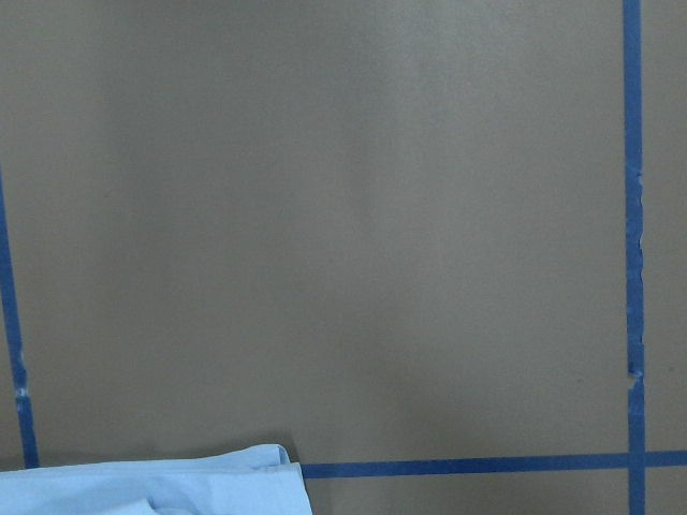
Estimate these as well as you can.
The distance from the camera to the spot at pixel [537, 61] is 29.6 cm.
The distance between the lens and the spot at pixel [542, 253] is 30.5 cm.
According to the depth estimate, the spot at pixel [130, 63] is 31.0 cm from the camera.
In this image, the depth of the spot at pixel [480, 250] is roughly 30.7 cm.
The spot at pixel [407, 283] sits 31.2 cm from the camera.
